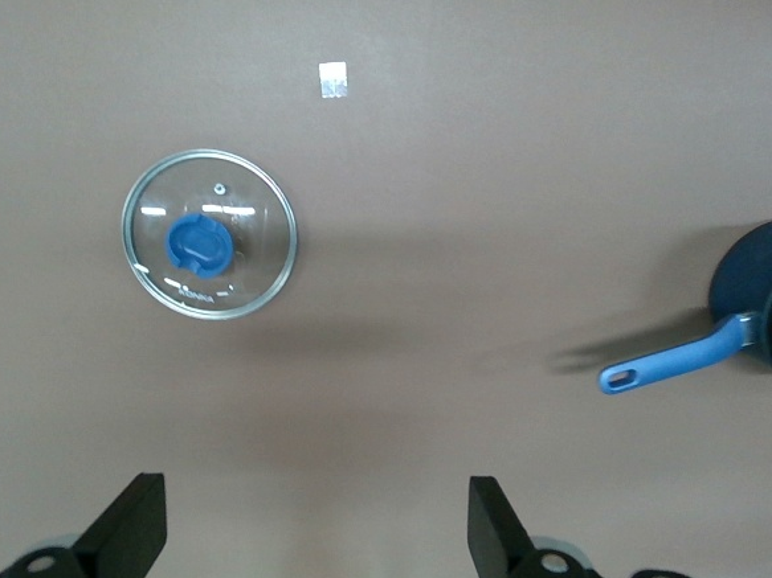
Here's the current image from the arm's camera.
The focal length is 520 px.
Q: How far to go forward till I'm level with the blue knob?
A: 30.9 centimeters
Q: How far left or right should I steer the arm to line up with the blue knob?
A: 12.9 centimeters left
Q: To center the gripper's aim on the blue knob, which vertical direction in the camera picture?
A: up
